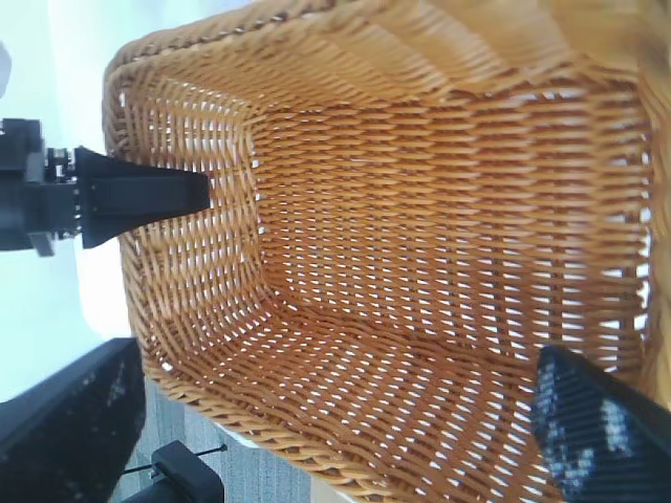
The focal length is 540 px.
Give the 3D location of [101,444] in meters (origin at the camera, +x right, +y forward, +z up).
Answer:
(-0.046, 0.100, -0.037)

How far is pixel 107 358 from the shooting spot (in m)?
0.10

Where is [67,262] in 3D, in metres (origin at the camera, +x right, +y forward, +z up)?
(-0.352, 0.678, -0.021)

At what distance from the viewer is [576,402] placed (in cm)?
10.3

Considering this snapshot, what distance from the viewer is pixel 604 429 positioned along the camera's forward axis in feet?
0.31

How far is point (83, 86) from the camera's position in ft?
1.84

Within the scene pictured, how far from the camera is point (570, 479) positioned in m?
0.10

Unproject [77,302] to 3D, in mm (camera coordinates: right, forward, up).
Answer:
(-351, 699, -74)

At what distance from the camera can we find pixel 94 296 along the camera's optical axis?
0.66 m

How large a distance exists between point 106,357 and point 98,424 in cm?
1.2

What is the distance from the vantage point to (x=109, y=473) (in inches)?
4.09

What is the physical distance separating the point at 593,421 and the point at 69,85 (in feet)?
2.06

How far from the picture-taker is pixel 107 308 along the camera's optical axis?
0.64m

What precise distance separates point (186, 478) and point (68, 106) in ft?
1.38

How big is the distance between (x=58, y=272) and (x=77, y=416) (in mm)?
661

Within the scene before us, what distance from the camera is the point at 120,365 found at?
0.345 feet
